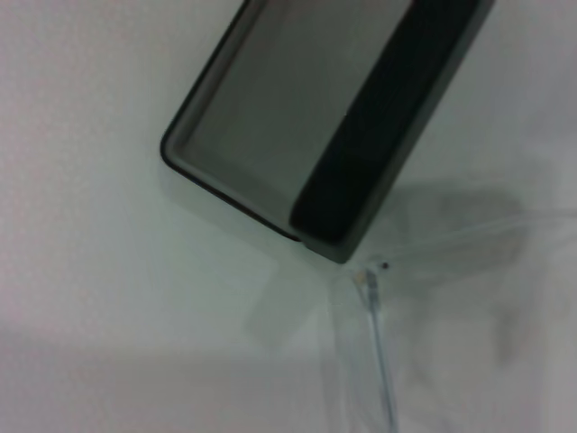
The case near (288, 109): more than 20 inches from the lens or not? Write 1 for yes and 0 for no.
0
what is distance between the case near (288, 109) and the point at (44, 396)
5.8 inches
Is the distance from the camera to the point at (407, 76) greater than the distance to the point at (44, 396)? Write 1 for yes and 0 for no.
0
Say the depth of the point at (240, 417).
8.7 inches
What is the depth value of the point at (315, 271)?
8.9 inches
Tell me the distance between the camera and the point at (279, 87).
9.0 inches
